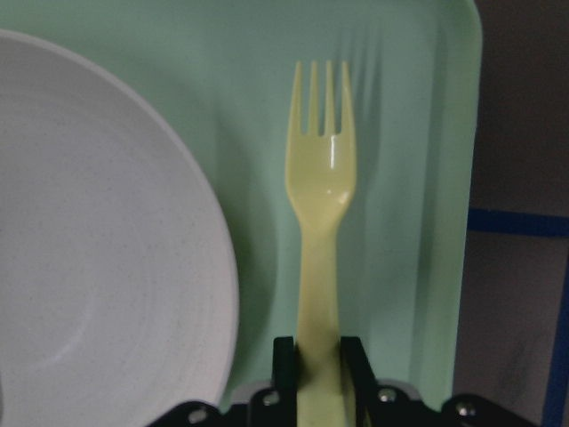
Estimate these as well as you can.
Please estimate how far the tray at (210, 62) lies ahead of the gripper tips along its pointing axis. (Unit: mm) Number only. 22
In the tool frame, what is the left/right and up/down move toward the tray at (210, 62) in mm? 44 to the left; 119 up
